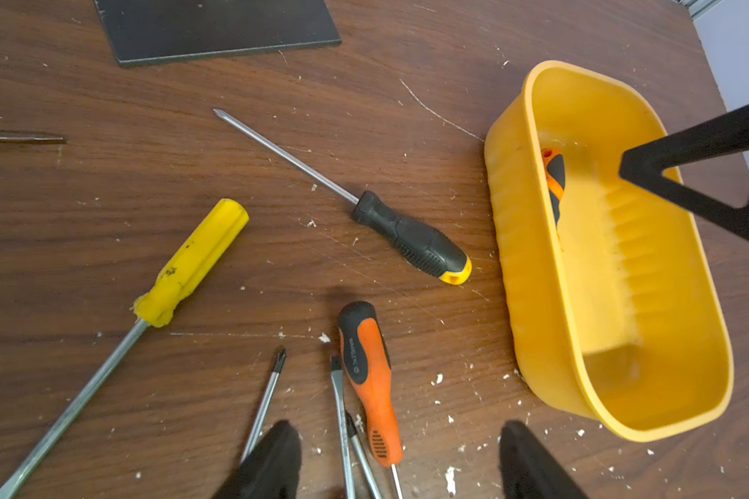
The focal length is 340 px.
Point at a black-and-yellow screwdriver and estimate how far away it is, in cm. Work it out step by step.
Position in the image: (423, 245)
Edges: (217, 108), (468, 276)
Apparent span = sqrt((468 - 217)**2 + (276 - 108)**2) = 302 px
True span ~ 18.7 cm
Depth = focal length * true span / apparent span = 340 * 18.7 / 302 = 21.1 cm
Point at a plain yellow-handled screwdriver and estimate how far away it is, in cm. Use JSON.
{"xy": [178, 279], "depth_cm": 16.9}
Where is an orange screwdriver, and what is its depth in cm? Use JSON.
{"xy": [362, 342], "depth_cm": 19.0}
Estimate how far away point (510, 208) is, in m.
0.248
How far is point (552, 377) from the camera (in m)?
0.212
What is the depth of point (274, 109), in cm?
23.0
